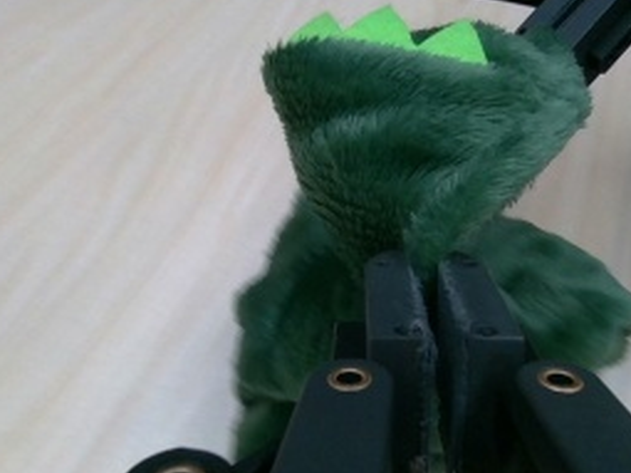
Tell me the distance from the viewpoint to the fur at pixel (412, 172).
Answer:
Approx. 11.2 cm.
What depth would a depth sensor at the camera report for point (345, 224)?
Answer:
Approx. 12.4 cm.
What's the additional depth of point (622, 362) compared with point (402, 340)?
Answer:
Approx. 13.0 cm.
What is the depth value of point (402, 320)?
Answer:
Approx. 8.2 cm.
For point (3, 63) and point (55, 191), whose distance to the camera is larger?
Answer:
Point (3, 63).
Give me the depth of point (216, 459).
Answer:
Approx. 6.2 cm.
